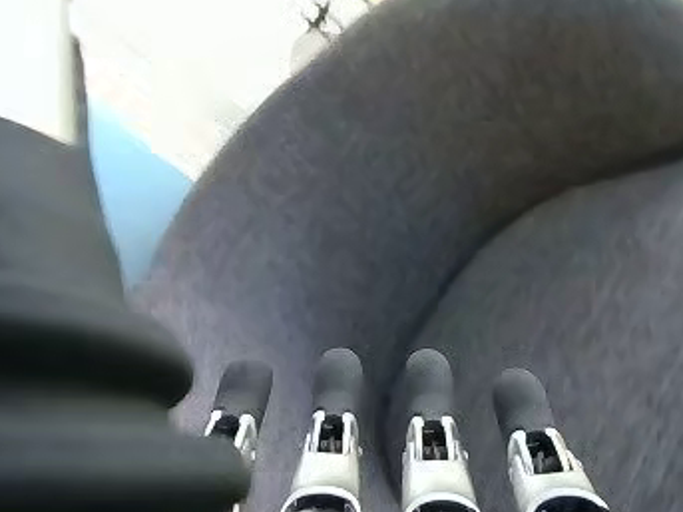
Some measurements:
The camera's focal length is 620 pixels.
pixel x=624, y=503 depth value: 16.3 in
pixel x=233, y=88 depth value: 74.8 in
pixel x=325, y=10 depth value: 76.4 in
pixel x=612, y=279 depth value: 22.0 in
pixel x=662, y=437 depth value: 16.5 in
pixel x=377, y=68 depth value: 31.5 in
